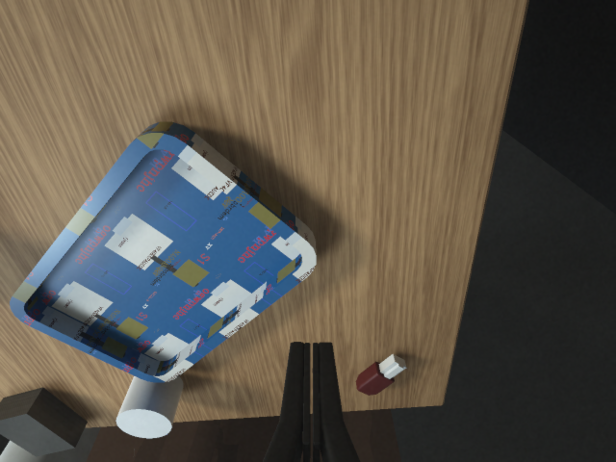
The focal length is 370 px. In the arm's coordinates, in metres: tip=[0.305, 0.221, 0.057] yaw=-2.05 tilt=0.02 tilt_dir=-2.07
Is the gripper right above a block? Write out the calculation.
Block: at (39, 423)
Where the gripper would land: (307, 245)
Error right in the picture ≈ -0.196 m
Error up in the picture ≈ -0.152 m
Picture right, in the arm's axes = (cos(yaw), sin(yaw)) = (cos(-2.05), sin(-2.05)) = (-0.461, -0.887)
Picture up, in the arm's axes = (-sin(yaw), cos(yaw)) = (0.887, -0.461)
Move = error right * picture right + error up * picture up = -0.196 * (-0.461, -0.887) + (-0.152) * (0.887, -0.461) = (-0.044, 0.244) m
New position = tip + move = (0.305, 0.221) + (-0.044, 0.244) = (0.261, 0.465) m
Distance to move = sqrt((-0.044)^2 + 0.244^2) = 0.248 m
Lined up (within 0.02 m)? 0.248 >= 0.02, so no
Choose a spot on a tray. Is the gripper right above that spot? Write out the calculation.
Tray: at (166, 259)
Where the gripper would land: (307, 245)
Error right in the picture ≈ -0.081 m
Error up in the picture ≈ -0.017 m
Picture right, in the arm's axes = (cos(yaw), sin(yaw)) = (cos(-2.05), sin(-2.05)) = (-0.461, -0.887)
Picture up, in the arm's axes = (-sin(yaw), cos(yaw)) = (0.887, -0.461)
Move = error right * picture right + error up * picture up = -0.081 * (-0.461, -0.887) + (-0.017) * (0.887, -0.461) = (0.022, 0.080) m
New position = tip + move = (0.305, 0.221) + (0.022, 0.080) = (0.327, 0.301) m
Distance to move = sqrt(0.022^2 + 0.080^2) = 0.083 m
Lined up (within 0.02 m)? 0.083 >= 0.02, so no
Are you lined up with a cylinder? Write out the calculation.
Cylinder: at (149, 407)
Where the gripper would land: (307, 245)
Error right in the picture ≈ -0.105 m
Error up in the picture ≈ -0.120 m
Picture right, in the arm's axes = (cos(yaw), sin(yaw)) = (cos(-2.05), sin(-2.05)) = (-0.461, -0.887)
Picture up, in the arm's axes = (-sin(yaw), cos(yaw)) = (0.887, -0.461)
Move = error right * picture right + error up * picture up = -0.105 * (-0.461, -0.887) + (-0.120) * (0.887, -0.461) = (-0.058, 0.148) m
New position = tip + move = (0.305, 0.221) + (-0.058, 0.148) = (0.247, 0.369) m
Distance to move = sqrt((-0.058)^2 + 0.148^2) = 0.159 m
Lined up (within 0.02 m)? 0.159 >= 0.02, so no
